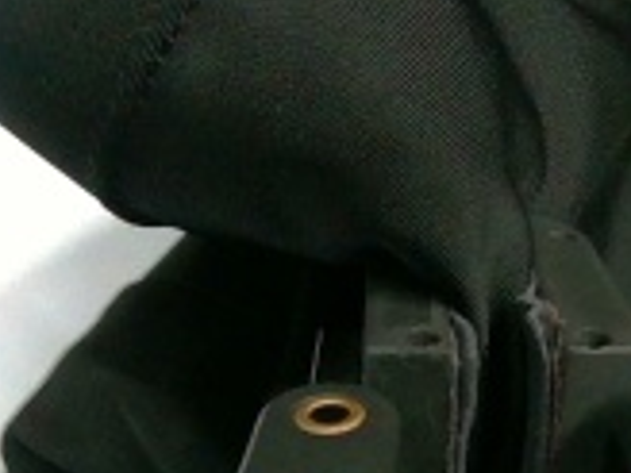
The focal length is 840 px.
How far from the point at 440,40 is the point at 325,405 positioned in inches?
1.76

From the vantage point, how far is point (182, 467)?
16.8 centimetres

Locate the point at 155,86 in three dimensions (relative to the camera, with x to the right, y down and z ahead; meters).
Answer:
(-0.017, -0.017, 0.095)

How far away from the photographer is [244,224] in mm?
105

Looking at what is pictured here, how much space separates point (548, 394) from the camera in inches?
3.14

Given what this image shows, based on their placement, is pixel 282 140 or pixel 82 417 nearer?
pixel 282 140

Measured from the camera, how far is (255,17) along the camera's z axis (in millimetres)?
91

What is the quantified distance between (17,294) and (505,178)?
0.416 feet

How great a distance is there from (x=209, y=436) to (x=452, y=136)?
0.333ft

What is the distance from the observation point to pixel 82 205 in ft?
0.680

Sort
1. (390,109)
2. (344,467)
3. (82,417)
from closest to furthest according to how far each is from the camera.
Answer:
1. (344,467)
2. (390,109)
3. (82,417)

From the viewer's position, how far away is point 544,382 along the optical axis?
0.080 meters

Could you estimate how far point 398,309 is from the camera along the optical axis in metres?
0.089

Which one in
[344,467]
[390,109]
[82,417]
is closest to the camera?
[344,467]

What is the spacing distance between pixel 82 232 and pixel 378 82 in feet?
0.416

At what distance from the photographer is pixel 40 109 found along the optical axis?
4.02 inches

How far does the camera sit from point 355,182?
0.093 m

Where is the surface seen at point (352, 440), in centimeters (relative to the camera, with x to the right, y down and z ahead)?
(0.3, 1.7, 6.9)

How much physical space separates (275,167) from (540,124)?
0.038 m

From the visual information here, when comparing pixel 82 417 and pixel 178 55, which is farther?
pixel 82 417

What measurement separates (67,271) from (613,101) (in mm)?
124

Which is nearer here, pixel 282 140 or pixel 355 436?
pixel 355 436

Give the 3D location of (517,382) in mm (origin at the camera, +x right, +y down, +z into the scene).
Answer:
(22, 16, 88)
